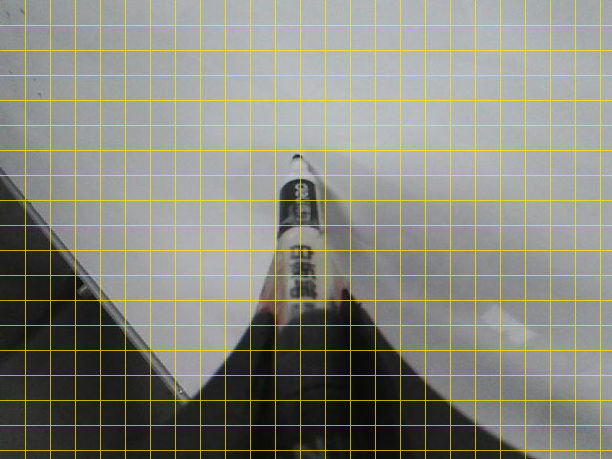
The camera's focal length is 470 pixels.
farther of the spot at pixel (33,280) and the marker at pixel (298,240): The spot at pixel (33,280)
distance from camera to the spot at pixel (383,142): 0.172 m
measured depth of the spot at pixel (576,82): 0.126 m
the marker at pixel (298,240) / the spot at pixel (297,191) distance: 0.028 m
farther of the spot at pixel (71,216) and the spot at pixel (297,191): The spot at pixel (71,216)
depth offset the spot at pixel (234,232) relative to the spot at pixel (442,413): 0.187 m
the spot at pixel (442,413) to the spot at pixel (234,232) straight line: 0.197 m
